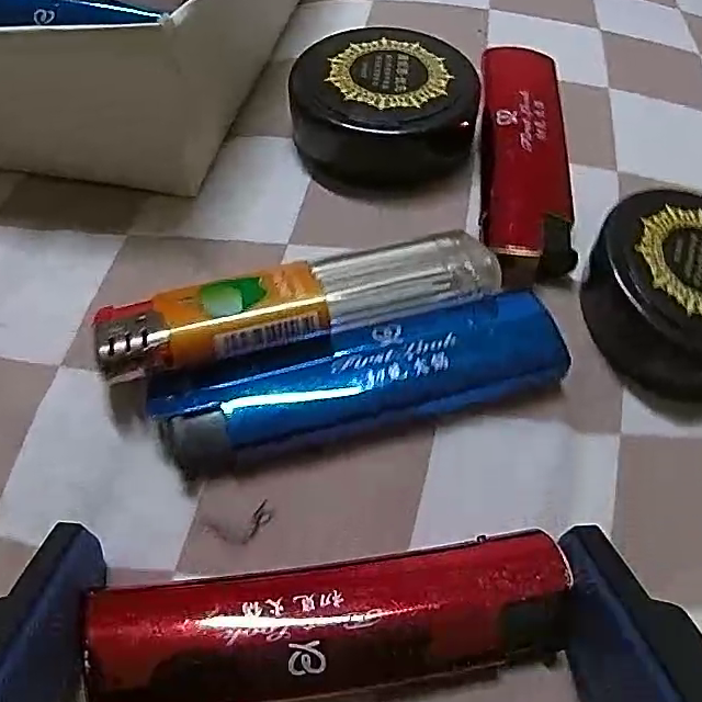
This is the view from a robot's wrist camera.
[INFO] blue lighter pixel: (x=369, y=387)
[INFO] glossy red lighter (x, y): (x=325, y=640)
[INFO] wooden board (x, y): not visible
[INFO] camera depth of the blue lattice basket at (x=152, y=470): no blue lattice basket visible
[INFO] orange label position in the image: (x=292, y=305)
